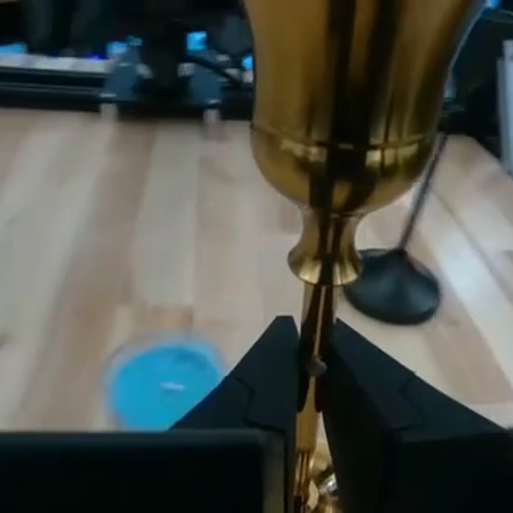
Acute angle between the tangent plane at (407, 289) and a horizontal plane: 25°
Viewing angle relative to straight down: 53°
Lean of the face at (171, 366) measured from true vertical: 89°
